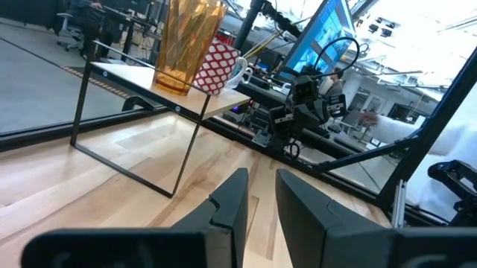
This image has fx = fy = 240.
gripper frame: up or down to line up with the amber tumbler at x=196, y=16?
Up.
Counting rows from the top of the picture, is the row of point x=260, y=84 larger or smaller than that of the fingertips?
Smaller.
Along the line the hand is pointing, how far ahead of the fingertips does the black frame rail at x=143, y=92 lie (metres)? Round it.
Approx. 0.29 metres.
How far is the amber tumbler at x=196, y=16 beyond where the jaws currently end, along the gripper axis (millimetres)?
Approx. 298 millimetres.
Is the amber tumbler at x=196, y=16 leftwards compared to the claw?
Yes.
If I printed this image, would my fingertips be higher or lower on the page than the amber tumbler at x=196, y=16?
Lower.
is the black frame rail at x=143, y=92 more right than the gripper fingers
No.
